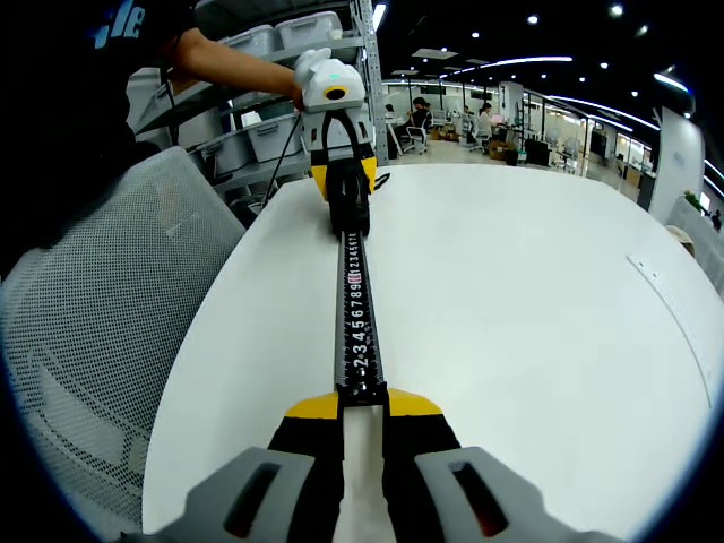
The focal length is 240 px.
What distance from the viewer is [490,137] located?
144.43 inches

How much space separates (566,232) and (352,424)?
35.8cm

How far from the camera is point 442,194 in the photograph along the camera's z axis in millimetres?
365

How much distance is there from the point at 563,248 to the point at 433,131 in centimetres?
602.2

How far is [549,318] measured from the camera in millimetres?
153

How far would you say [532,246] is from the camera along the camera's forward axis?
23.1 cm

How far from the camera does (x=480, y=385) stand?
4.96 inches

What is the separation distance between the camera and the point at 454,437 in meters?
0.064

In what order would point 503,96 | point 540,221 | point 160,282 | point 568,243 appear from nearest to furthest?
1. point 160,282
2. point 568,243
3. point 540,221
4. point 503,96

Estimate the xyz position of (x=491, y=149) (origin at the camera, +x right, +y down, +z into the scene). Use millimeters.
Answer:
(2360, -2447, 3567)

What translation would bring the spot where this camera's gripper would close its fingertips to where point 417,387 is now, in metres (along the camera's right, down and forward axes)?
(0.027, 0.004, 0.007)

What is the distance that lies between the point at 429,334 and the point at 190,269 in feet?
0.940

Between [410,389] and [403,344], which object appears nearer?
[410,389]

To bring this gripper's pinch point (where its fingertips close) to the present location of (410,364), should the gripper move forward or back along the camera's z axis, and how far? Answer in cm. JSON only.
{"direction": "forward", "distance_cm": 2.0}

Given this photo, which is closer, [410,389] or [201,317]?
[410,389]

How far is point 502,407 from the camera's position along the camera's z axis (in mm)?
111

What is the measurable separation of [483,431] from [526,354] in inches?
2.57

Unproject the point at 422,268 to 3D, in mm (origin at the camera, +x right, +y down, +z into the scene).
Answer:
(53, -11, 220)

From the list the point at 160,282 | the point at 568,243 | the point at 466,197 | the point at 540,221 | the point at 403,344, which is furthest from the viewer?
the point at 466,197

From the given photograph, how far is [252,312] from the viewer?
0.648 feet

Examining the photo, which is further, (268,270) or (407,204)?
(407,204)

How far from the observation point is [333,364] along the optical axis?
152 mm

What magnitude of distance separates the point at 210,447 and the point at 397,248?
0.807ft

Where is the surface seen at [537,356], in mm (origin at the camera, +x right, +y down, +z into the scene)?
(121, 54, 131)

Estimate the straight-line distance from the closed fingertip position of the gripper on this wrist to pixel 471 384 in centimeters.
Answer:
6.1

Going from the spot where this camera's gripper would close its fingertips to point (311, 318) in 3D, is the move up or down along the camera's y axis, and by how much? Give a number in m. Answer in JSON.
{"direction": "up", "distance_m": 0.031}

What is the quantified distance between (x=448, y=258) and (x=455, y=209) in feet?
0.411
